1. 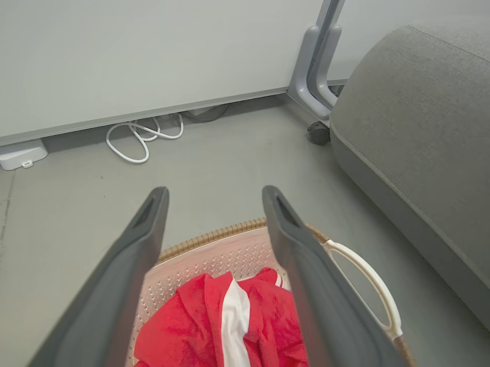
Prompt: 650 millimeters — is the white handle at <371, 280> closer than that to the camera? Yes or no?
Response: Yes.

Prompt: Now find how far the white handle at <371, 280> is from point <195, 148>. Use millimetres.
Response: 464 millimeters.

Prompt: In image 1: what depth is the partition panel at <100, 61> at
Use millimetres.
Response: 434 millimeters.

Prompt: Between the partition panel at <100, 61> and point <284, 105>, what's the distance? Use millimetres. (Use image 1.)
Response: 542 millimeters.

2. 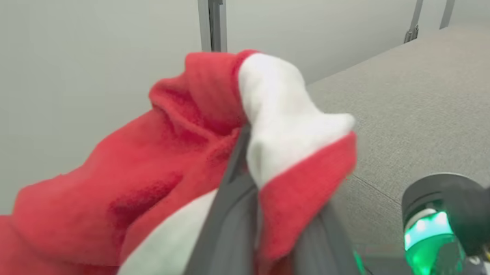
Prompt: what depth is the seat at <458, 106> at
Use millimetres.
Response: 529 millimeters.

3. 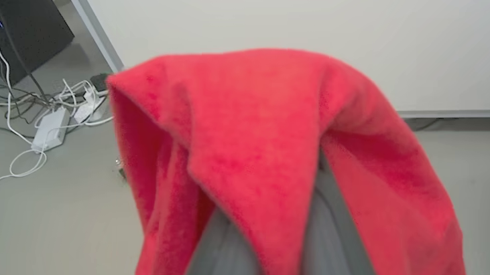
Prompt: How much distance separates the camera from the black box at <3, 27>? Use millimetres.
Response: 1641 millimeters.

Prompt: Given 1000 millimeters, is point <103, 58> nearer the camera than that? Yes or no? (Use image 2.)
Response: Yes.

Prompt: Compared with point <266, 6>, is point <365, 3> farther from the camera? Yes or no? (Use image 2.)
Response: Yes.

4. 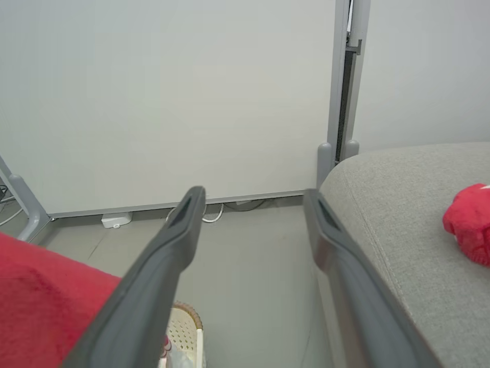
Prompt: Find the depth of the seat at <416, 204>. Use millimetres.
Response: 295 millimeters.

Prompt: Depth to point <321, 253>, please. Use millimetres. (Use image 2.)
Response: 64 millimeters.

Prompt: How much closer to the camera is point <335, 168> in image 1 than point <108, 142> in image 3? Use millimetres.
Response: 445 millimeters.

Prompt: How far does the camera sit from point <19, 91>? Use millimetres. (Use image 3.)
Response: 1641 millimeters.

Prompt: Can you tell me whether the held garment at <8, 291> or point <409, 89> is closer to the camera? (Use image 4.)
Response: The held garment at <8, 291>.

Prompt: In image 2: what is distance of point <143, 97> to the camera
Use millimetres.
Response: 691 millimeters.

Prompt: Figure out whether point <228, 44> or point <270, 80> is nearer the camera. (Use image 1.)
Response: Point <228, 44>.

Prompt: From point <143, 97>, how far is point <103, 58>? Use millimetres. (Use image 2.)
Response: 111 millimeters.

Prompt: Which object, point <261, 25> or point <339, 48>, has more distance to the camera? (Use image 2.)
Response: Point <339, 48>.

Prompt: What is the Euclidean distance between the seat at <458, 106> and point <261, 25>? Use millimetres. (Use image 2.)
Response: 495 millimeters.

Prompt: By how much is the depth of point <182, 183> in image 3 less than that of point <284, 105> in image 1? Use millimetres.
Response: 723 millimeters.

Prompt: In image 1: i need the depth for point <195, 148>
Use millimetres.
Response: 613 millimeters.

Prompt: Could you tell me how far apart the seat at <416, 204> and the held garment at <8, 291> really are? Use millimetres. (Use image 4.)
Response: 390 millimeters.

